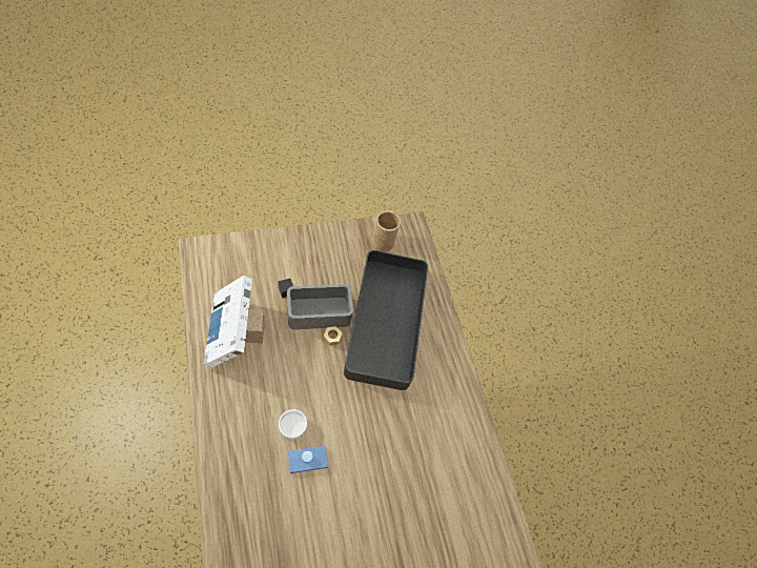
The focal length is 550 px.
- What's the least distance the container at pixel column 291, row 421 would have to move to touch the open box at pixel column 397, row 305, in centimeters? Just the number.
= 11.1
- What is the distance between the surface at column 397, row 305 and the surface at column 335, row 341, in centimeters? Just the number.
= 16.0
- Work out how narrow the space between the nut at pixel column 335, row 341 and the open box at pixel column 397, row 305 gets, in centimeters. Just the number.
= 1.8
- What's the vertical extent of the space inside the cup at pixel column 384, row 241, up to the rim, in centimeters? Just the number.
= 7.6
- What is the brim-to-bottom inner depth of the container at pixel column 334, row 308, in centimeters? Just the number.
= 4.5
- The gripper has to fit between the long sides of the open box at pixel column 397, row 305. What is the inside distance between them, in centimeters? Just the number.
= 12.6
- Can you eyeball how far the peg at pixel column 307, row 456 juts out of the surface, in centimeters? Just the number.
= 1.1
